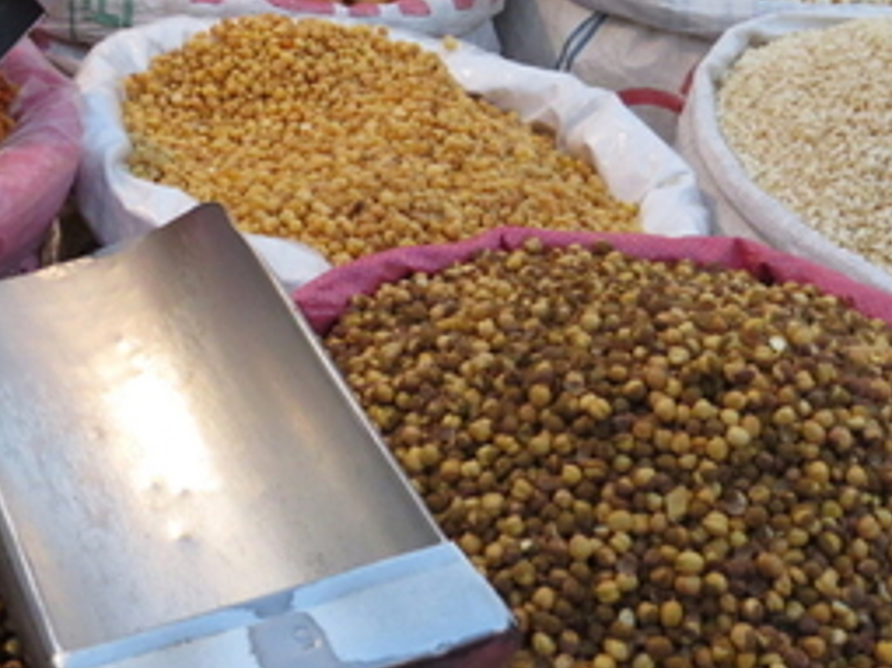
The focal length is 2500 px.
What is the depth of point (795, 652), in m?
0.967
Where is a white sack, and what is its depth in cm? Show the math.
Location: (473, 68)
Edge pixels: (89, 138), (690, 173)
Apparent span = sqrt((690 - 89)^2 + (173 - 138)^2) = 602 px
Actual span ≈ 32.1 cm
Distance from the camera = focal length * actual span / apparent span = 2500 * 32.1 / 602 = 133.3 cm
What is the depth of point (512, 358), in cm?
106.9
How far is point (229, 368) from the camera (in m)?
1.017
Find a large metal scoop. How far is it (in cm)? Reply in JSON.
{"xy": [204, 547], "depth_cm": 94.3}
